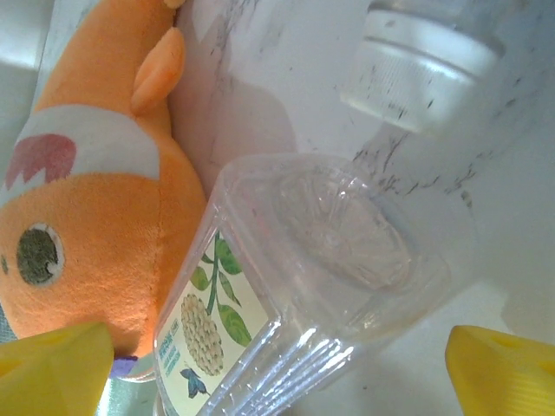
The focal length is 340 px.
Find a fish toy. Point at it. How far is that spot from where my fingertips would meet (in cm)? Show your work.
Where the fingertips would meet: pixel (279, 342), depth ≈ 9.3 cm
Fish toy: pixel (87, 199), depth ≈ 12.5 cm
Ahead = object depth - fingertip depth = 12.5 - 9.3 = 3.2 cm
Right of the fingertips ≈ -7.1 cm
Down from the fingertips ≈ -4.0 cm
Straight-line distance = √(ahead² + right² + down²) = √(3.2² + (-7.1)² + (-4.0)²) = 8.8 cm
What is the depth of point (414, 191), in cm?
11.6
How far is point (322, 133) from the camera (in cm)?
14.1
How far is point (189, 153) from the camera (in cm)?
20.5
